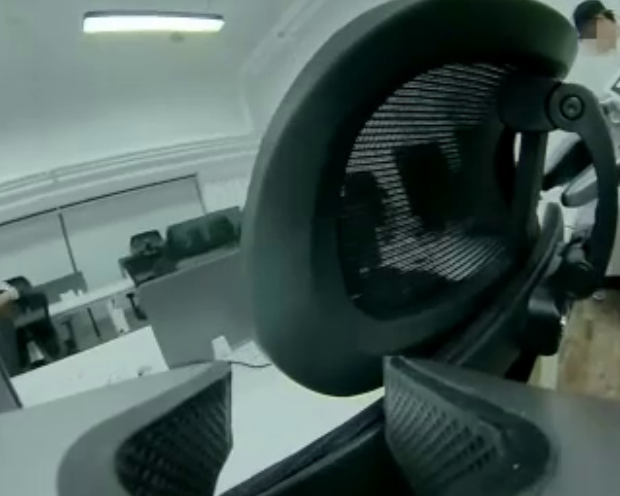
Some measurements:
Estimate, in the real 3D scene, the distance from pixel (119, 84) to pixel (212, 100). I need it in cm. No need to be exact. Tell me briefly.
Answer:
Just about 124 centimetres.
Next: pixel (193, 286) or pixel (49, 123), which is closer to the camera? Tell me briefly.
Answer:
That would be pixel (193, 286).
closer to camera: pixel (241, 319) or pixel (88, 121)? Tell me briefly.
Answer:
Pixel (241, 319).
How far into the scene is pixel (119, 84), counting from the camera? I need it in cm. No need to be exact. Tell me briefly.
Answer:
Somewhere near 291 centimetres.
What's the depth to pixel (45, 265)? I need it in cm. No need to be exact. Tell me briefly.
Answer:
About 290 centimetres.
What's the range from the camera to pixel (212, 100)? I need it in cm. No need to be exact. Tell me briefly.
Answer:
Close to 363 centimetres.
